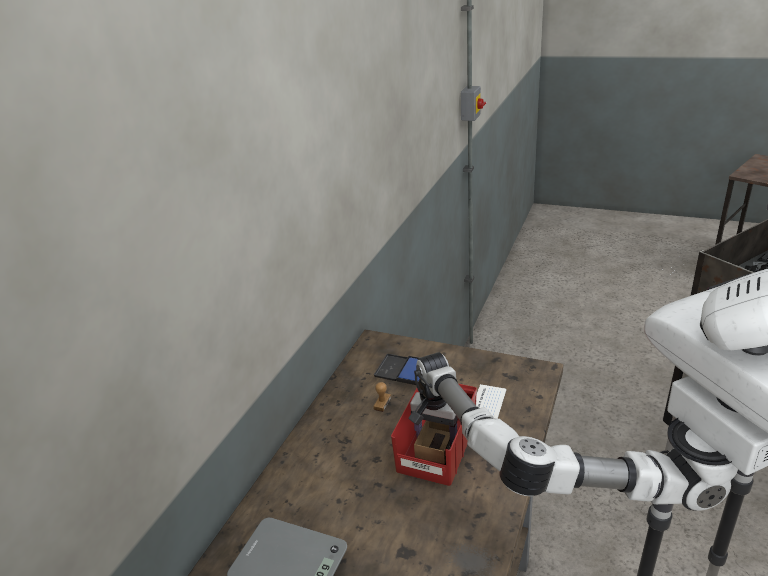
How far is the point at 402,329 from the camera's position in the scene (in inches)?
99.27

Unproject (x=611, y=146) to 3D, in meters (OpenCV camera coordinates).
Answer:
(1.618, -1.006, 4.586)

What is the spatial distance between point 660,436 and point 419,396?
1727mm

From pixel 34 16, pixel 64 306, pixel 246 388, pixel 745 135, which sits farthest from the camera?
pixel 745 135

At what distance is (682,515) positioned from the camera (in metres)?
2.491

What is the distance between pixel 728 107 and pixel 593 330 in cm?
187.9

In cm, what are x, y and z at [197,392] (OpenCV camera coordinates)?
(-39.0, 21.9, 135.0)

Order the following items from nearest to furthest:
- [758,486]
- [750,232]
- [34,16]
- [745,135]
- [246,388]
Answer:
[34,16], [246,388], [758,486], [750,232], [745,135]

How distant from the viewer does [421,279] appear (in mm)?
2659

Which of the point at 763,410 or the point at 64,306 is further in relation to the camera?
the point at 763,410

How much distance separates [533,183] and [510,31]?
1572mm

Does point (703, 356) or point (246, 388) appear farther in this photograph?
point (246, 388)

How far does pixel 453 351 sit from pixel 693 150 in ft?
10.657

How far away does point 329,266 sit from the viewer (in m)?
1.847

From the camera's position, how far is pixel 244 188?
1.406 meters

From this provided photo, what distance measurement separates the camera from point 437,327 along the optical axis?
2.980 m

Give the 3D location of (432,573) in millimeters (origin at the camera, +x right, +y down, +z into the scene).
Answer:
(102, 602, 1360)

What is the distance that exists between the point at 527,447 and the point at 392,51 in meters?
1.368

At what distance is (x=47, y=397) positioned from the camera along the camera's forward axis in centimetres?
99.6

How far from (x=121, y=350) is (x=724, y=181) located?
173.11 inches

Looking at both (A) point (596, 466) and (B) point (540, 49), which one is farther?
(B) point (540, 49)

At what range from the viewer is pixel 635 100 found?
4.372 metres

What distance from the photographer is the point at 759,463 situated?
117.0 centimetres
